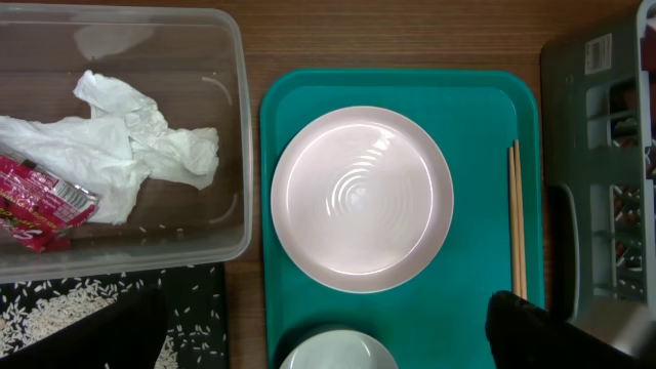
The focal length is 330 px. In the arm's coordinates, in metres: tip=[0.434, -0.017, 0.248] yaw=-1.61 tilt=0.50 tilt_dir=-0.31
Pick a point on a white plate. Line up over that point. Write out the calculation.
White plate: pixel (363, 186)
Going straight down, the gripper lands at: (291, 226)
Gap right in the image ~ 0.074 m
Gap up in the image ~ 0.041 m
Image right, in the arm's axes = (cos(yaw), sin(yaw)) = (cos(-1.61), sin(-1.61)) = (-0.039, -0.999)
Image up, in the arm's axes = (-sin(yaw), cos(yaw)) = (0.999, -0.039)
Move = gap right * image right + gap up * image up = 0.074 * (-0.039, -0.999) + 0.041 * (0.999, -0.039) = (0.038, -0.076) m
Target = tip + move = (0.434, -0.017) + (0.038, -0.076) = (0.472, -0.093) m
Distance to move = sqrt(0.038**2 + (-0.076)**2) = 0.085 m
Lined up to begin with (within 0.02 m)? 0.085 >= 0.02, so no
